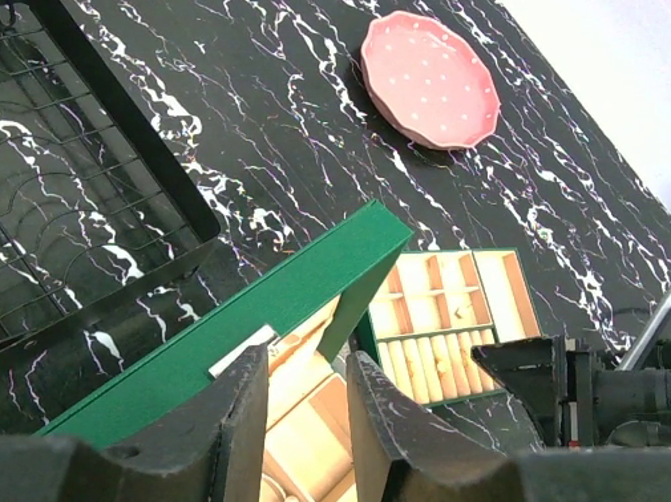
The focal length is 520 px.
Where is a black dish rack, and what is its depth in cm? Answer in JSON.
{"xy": [77, 215], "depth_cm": 42.6}
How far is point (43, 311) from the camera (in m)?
0.391
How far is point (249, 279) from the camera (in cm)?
47.0
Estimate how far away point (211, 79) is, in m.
0.524
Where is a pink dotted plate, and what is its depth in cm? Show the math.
Position in the image: (428, 83)
Endpoints: (378, 18), (475, 145)
Apparent span = √((475 - 378)² + (145 - 18)²) = 160 px
True span ≈ 19.4 cm
Depth = focal length × true span / apparent span = 520 × 19.4 / 160 = 63.0 cm
